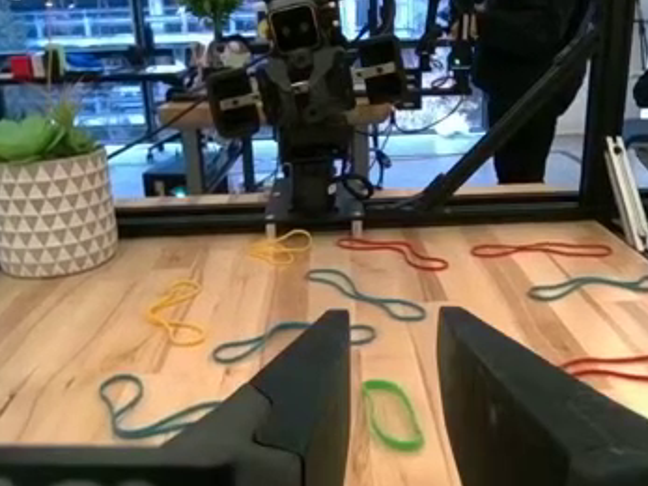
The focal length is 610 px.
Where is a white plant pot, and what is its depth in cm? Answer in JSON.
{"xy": [47, 197], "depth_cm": 62.9}
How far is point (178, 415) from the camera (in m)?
0.413
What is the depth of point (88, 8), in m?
3.814
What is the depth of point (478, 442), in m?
0.083
